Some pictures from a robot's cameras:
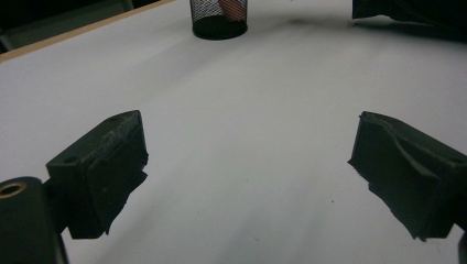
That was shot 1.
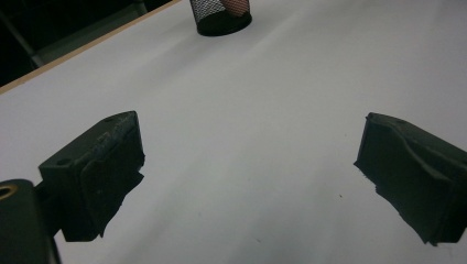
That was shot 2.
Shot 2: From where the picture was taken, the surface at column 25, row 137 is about 239 mm away.
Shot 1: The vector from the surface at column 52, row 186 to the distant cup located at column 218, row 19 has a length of 338 mm.
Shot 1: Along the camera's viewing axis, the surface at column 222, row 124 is 206 mm out.
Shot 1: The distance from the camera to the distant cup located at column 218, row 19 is 349 mm.
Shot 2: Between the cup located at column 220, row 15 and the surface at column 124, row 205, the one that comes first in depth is the surface at column 124, row 205.
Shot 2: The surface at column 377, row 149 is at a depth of 81 mm.
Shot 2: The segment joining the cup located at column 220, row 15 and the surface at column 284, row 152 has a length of 258 mm.
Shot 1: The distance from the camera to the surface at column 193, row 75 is 270 mm.
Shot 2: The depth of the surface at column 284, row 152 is 168 mm.
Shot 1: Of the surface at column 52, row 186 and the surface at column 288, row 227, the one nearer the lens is the surface at column 52, row 186.
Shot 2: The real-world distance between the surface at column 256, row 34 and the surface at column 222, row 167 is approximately 218 mm.
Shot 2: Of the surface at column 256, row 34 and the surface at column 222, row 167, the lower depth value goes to the surface at column 222, row 167.
